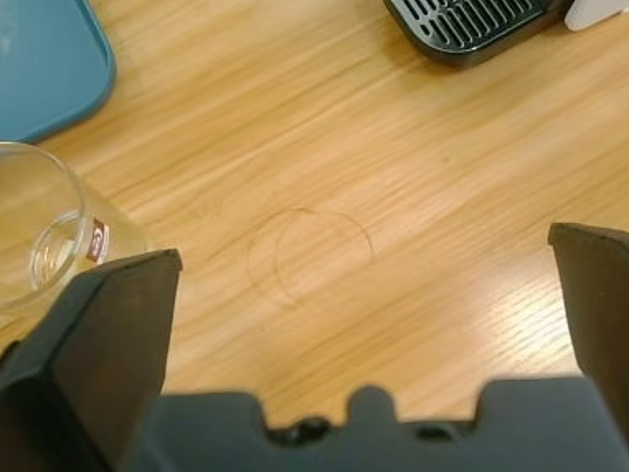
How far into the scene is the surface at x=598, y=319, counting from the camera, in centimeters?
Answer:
approx. 9.4 cm
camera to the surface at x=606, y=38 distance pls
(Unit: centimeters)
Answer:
approx. 31.4 cm
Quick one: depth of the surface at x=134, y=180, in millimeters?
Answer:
approx. 311 mm
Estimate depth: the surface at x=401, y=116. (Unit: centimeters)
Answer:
approx. 31.0 cm
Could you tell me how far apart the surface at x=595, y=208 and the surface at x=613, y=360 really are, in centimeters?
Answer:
approx. 23.1 cm
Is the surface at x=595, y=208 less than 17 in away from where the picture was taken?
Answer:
yes
